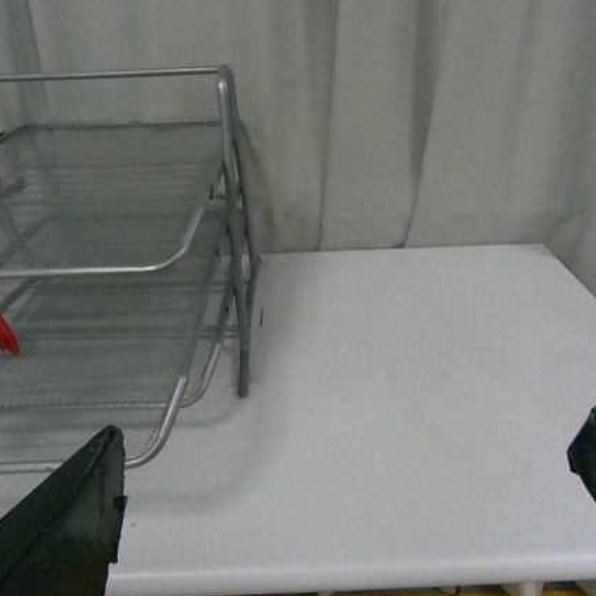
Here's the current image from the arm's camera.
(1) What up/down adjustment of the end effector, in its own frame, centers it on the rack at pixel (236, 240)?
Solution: In the tool frame, the vertical correction needed to align with the rack at pixel (236, 240) is 13.2 centimetres down.
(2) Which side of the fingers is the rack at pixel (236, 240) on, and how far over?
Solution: For the fingers to line up with the rack at pixel (236, 240), the hand should shift 5.3 centimetres left.
